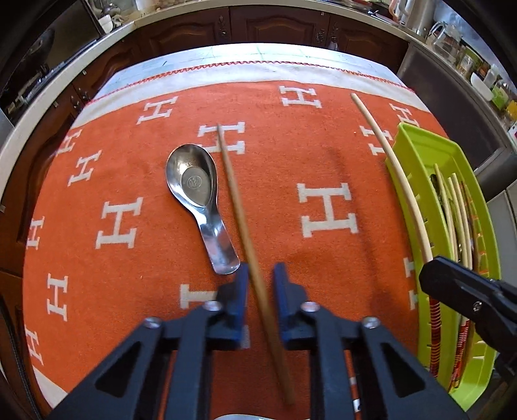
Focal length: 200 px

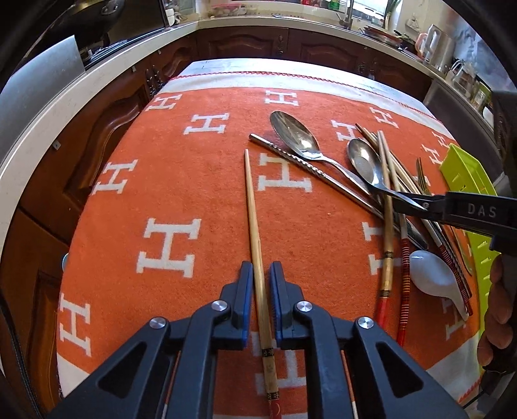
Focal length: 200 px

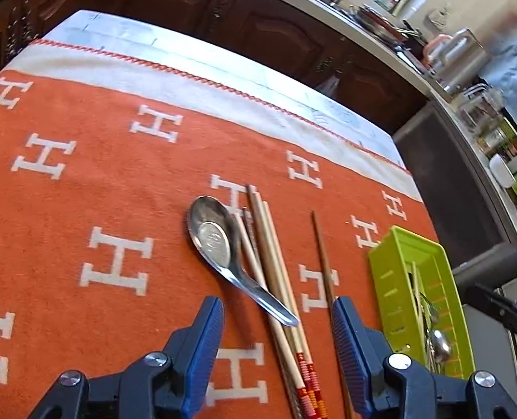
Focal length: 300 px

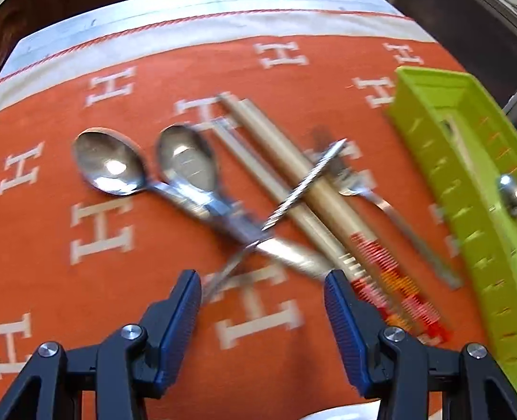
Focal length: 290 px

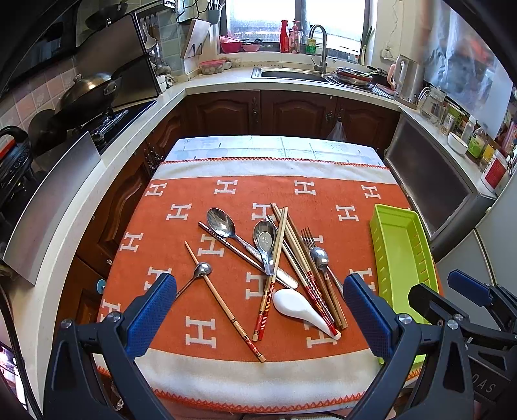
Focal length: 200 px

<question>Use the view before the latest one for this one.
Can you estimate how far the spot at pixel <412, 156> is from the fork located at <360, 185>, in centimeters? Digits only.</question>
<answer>6.8</answer>
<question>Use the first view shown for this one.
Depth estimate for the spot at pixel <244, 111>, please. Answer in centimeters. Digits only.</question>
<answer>18.7</answer>
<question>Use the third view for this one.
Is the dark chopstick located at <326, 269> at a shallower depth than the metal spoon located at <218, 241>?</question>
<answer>no</answer>
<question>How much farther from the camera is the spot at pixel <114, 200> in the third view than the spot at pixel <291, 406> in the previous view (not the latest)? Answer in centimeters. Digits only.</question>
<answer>6.9</answer>
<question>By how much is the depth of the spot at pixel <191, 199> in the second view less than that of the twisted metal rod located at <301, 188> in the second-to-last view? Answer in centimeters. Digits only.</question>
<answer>3.8</answer>
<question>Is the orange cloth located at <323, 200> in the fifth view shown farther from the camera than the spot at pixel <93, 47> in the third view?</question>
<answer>yes</answer>
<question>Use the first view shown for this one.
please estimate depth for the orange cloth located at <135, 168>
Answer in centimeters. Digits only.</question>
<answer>16.0</answer>
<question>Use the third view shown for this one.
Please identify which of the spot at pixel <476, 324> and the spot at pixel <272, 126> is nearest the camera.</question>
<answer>spot at pixel <272, 126></answer>
